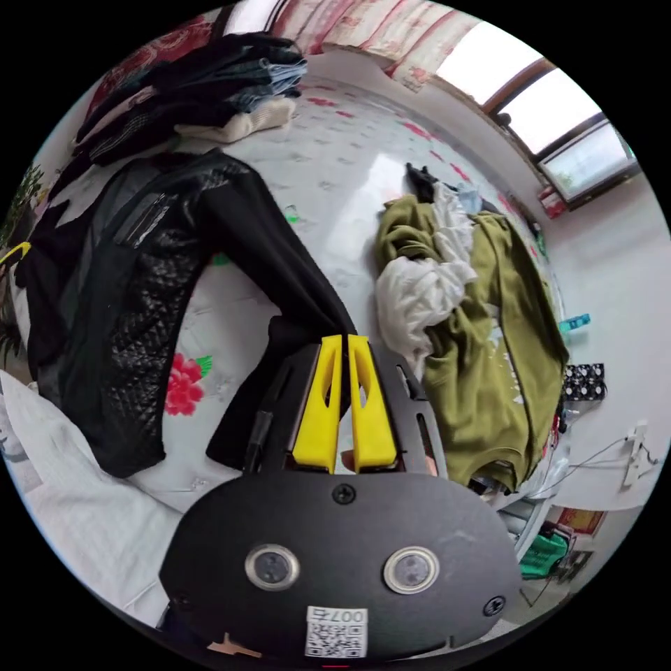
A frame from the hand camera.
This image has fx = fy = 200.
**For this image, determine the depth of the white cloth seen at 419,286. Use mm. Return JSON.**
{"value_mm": 315}

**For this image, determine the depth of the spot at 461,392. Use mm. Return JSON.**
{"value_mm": 333}

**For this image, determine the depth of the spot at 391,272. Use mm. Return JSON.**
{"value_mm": 340}

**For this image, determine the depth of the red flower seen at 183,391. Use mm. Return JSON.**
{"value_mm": 249}

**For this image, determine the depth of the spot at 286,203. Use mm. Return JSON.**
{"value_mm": 364}

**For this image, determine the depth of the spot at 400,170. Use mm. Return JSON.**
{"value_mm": 530}

